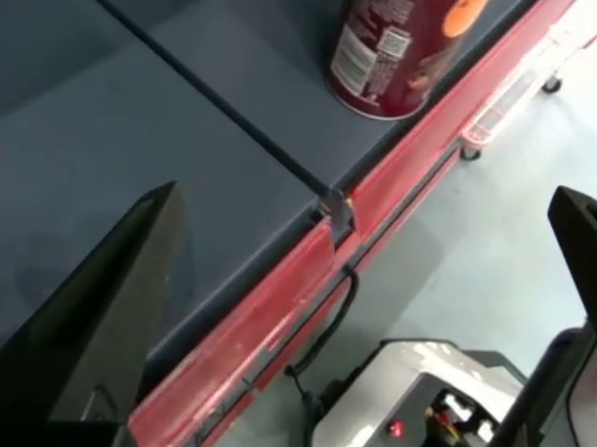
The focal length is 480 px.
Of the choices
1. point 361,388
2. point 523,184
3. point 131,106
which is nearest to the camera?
point 131,106

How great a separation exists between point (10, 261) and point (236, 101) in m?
0.131

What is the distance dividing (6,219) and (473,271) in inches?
49.03

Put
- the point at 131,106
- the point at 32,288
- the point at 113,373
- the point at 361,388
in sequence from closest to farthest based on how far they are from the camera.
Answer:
the point at 113,373 → the point at 32,288 → the point at 131,106 → the point at 361,388

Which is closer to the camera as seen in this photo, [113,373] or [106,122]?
[113,373]

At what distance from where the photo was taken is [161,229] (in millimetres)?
111

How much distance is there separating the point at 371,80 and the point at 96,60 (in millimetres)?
146

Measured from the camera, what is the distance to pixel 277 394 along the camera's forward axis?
1030 millimetres

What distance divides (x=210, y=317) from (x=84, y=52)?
0.159m

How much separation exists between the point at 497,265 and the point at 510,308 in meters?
0.126

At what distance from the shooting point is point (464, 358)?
1.011 meters

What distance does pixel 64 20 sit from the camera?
267 millimetres

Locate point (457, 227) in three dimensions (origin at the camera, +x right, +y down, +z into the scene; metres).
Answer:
(0.454, 0.015, 1.334)

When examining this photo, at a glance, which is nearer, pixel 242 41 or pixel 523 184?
pixel 242 41

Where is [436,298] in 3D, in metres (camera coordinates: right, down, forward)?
(0.365, 0.201, 1.234)

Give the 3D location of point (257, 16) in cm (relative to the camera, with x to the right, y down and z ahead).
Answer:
(-2.5, -12.6, 29.2)

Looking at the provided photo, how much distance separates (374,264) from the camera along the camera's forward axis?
1.225 m

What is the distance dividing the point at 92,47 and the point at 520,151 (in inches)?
59.21

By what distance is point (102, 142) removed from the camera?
241 millimetres

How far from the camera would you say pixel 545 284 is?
1.333 metres

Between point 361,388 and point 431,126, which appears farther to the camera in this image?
point 361,388

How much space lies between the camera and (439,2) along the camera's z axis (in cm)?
20.2

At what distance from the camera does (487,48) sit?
32.4 centimetres
